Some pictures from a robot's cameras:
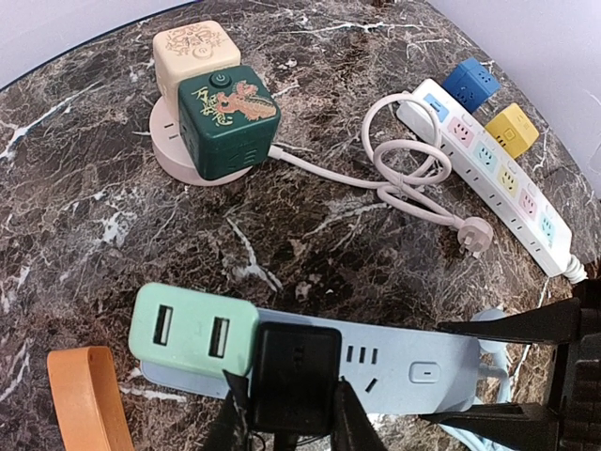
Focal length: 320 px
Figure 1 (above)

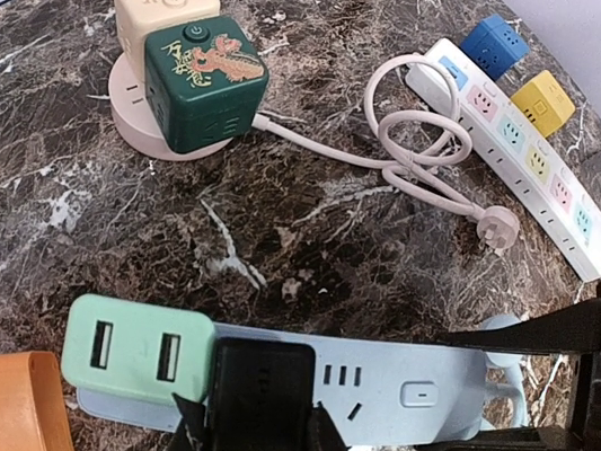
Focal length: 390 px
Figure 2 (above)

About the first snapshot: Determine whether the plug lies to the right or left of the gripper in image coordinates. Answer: right
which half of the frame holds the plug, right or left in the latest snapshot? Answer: right
